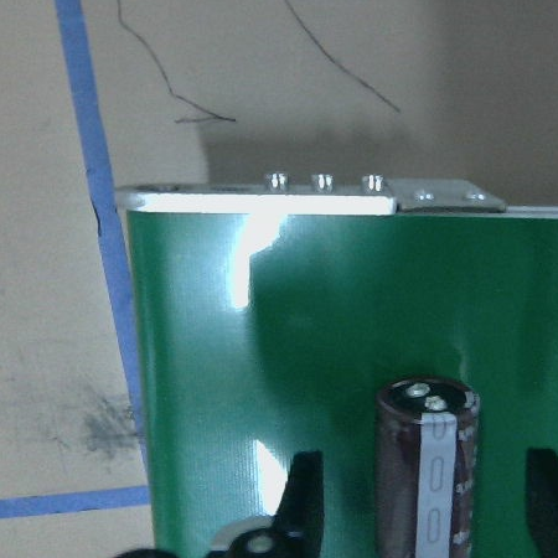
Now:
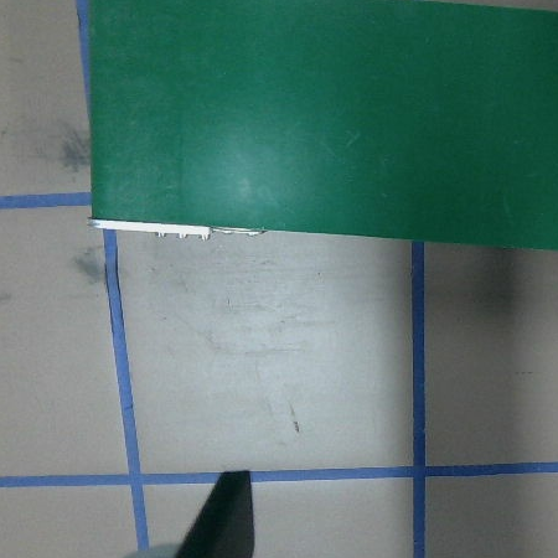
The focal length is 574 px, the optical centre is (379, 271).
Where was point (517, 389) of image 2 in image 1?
out of view
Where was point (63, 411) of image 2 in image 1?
out of view
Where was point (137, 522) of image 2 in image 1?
out of view
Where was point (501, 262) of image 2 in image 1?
out of view
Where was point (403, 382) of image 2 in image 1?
out of view
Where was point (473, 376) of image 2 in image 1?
out of view
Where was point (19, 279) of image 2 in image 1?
out of view
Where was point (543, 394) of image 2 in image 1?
out of view
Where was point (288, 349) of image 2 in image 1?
out of view
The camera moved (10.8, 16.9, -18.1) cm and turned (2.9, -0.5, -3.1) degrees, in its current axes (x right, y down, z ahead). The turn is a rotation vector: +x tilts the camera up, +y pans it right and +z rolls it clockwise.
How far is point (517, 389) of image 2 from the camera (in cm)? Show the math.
Match in image 1: out of view, so can't triangulate
Depth by eye ≈ 47.9 cm
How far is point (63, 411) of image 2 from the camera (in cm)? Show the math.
Match in image 1: out of view, so can't triangulate
Depth by eye ≈ 47.5 cm
